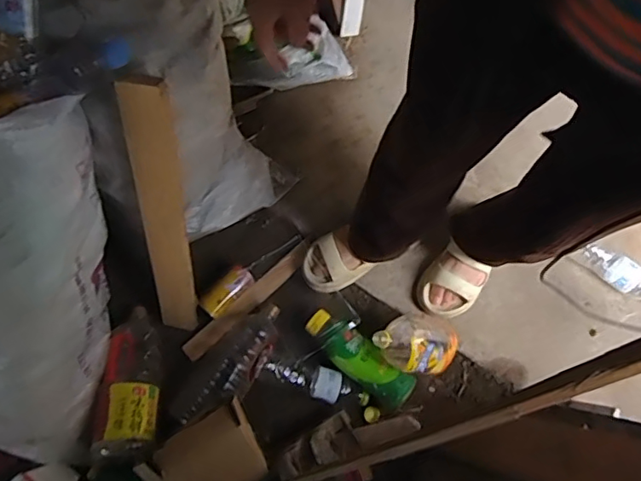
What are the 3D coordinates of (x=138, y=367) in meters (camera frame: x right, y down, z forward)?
(-0.343, 0.240, 1.003)

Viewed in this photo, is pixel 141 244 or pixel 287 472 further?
pixel 141 244

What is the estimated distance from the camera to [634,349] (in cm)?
48.9

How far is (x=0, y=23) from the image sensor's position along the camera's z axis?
62.3 cm

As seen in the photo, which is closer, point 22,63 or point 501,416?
point 501,416

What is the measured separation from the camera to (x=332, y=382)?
3.298ft

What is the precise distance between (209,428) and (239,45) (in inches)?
28.94

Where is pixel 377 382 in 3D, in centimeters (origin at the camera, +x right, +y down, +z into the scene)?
(10.8, 26.9, 100.4)

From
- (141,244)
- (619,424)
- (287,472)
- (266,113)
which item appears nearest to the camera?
(619,424)

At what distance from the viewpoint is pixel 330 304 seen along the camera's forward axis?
3.610ft

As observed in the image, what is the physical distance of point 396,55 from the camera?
4.071 ft

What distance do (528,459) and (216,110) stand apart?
0.728 metres

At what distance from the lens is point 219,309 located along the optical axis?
41.93 inches

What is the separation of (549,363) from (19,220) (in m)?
0.974

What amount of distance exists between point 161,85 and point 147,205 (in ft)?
0.662

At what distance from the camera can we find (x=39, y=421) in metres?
0.923

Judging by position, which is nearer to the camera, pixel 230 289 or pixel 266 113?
pixel 230 289

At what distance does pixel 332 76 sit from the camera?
1.207 metres

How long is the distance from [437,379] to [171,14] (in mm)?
818

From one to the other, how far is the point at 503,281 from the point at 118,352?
0.779 meters

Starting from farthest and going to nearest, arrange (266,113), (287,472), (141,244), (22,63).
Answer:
(266,113) > (141,244) > (287,472) > (22,63)

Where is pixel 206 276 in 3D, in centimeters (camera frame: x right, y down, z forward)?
(-23.7, 7.5, 110.7)

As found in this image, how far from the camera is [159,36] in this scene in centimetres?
70.8
